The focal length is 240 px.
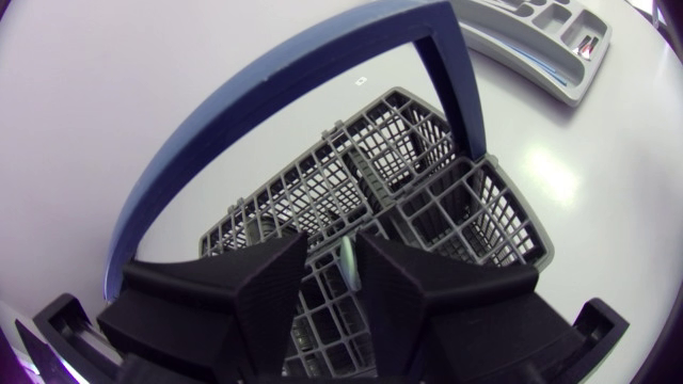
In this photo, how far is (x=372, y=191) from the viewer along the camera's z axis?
0.137 metres

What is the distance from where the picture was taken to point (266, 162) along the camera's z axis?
39.3cm

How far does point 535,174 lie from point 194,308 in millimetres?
274

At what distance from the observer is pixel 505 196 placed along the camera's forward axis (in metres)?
0.097

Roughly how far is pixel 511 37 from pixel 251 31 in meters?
0.526

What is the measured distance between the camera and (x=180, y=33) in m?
0.390

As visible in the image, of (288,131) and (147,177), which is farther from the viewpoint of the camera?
(288,131)

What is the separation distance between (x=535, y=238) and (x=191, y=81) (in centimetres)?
63.1

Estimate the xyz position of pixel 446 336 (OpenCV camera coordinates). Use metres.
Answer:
(0.020, 0.028, 0.031)

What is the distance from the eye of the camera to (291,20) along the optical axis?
0.497 metres

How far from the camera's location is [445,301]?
0.035 metres

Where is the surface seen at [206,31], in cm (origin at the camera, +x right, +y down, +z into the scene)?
(-27.8, -31.8, 41.8)

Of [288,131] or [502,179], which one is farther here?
[288,131]

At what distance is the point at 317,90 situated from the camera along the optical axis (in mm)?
422

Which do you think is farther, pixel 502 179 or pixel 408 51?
pixel 408 51

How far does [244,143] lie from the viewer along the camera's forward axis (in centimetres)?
46.0

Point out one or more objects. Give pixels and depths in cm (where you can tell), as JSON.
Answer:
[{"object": "thin silver cutlery handle", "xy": [346, 262]}, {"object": "blue handle", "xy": [267, 107], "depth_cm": 5.4}]

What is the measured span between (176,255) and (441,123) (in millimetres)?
530
